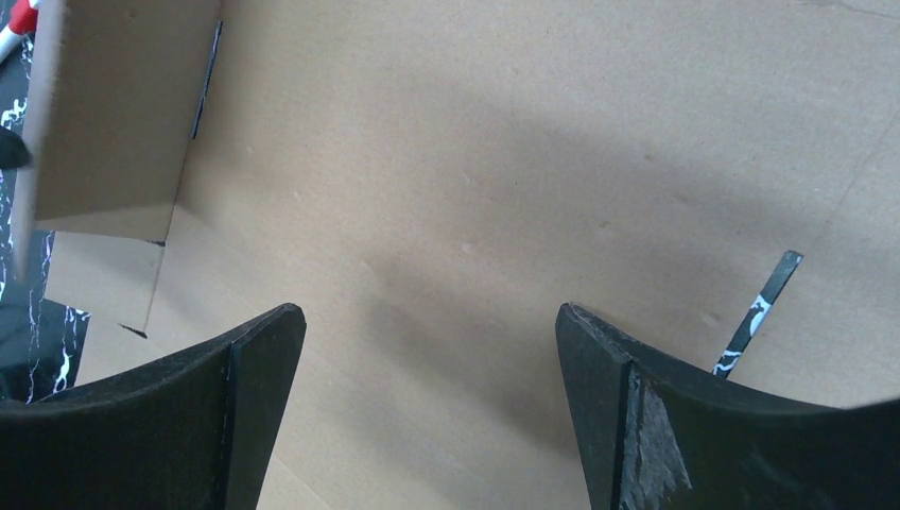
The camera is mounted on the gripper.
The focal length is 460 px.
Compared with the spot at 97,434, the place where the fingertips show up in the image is higher.
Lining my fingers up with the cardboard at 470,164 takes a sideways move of 0.016 meters to the right.
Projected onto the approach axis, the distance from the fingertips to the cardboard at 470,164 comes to 0.050 meters.
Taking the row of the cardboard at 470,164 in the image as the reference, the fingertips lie below it.
